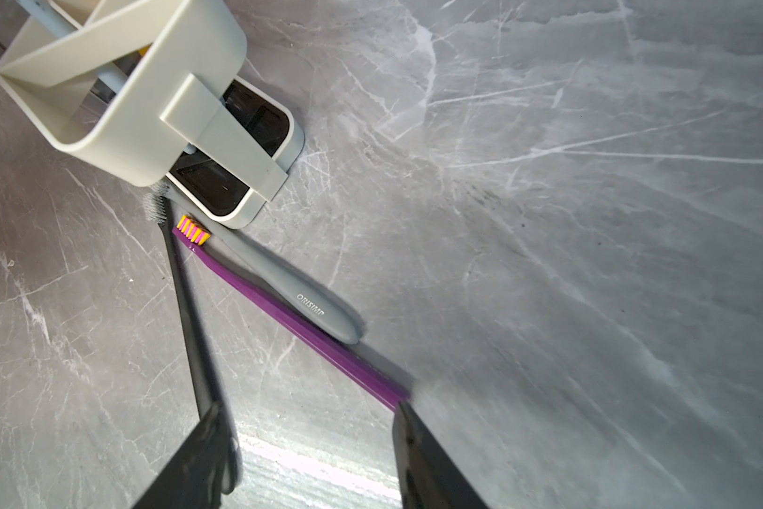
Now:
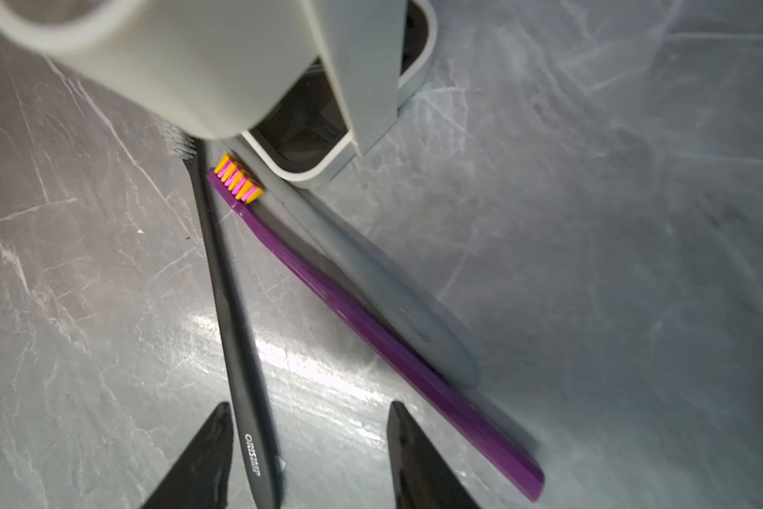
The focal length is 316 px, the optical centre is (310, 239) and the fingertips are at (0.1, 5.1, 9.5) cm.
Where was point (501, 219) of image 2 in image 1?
[359, 225]
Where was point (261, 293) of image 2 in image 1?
[213, 307]
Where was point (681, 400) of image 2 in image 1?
[493, 324]
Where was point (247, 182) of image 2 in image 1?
[198, 230]
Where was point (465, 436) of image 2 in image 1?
[356, 381]
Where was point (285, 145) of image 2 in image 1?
[220, 202]
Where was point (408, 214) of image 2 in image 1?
[303, 233]
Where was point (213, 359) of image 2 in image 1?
[182, 366]
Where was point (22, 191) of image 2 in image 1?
[51, 267]
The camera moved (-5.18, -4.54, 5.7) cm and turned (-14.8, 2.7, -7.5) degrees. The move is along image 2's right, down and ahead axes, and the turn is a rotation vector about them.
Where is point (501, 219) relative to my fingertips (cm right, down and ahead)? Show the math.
Match in image 1: (359, 225)
Lens distortion: small
With the camera's turn undone = (359, 225) rotated by (14.8, -2.7, 7.5) degrees = (353, 147)
Parallax in x = 353 - 501 = -148 px
Pixels from centre = 353 - 310 = 43 px
Depth = (focal length * move right - pixels from centre * move ahead) / parallax = (316 * (-5.18) - 43 * 5.7) / (-148) = (-1636.88 - 245.1) / (-148) = -1881.98 / (-148) = 12.7 cm
Right of the camera = (x - centre x) * depth / focal length = (501 - 310) * 12.7 / 316 = 7.7 cm
Down from the camera = (y - centre y) * depth / focal length = (219 - 239) * 12.7 / 316 = -0.8 cm
From the fingertips = (right, down, depth) - fingertips = (7.7, -0.8, 12.7) - (0.1, 5.1, 9.5) = (7.6, -5.9, 3.2) cm
If I closed now, would that point be between the fingertips? no
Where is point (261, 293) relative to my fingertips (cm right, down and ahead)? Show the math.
Match in image 1: (213, 307)
Lens distortion: small
With the camera's turn undone = (213, 307) rotated by (14.8, -2.7, 7.5) degrees = (195, 211)
Parallax in y = 211 - 293 = -82 px
Pixels from centre = 211 - 239 = -28 px
Depth = (focal length * move down - pixels from centre * move ahead) / parallax = (316 * (-4.54) - (-28) * 5.7) / (-82) = (-1434.64 - (-159.6)) / (-82) = -1275.04 / (-82) = 15.5 cm
Right of the camera = (x - centre x) * depth / focal length = (261 - 310) * 15.5 / 316 = -2.4 cm
Down from the camera = (y - centre y) * depth / focal length = (293 - 239) * 15.5 / 316 = 2.6 cm
From the fingertips = (right, down, depth) - fingertips = (-2.4, 2.6, 15.5) - (0.1, 5.1, 9.5) = (-2.5, -2.5, 6.0) cm
If I closed now, would that point be between the fingertips? no
